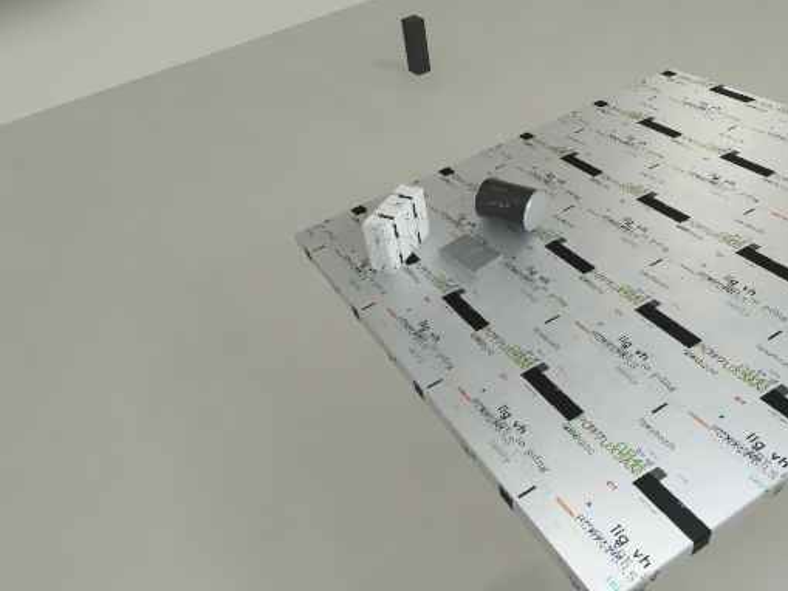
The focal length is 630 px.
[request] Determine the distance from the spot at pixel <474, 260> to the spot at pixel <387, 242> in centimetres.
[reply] 15
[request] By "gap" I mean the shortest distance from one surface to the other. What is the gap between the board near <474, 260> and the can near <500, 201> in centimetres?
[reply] 5
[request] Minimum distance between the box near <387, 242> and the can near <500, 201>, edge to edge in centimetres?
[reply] 9
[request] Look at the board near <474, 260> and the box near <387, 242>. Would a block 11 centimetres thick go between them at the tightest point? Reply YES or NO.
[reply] NO
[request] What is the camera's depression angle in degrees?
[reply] 40
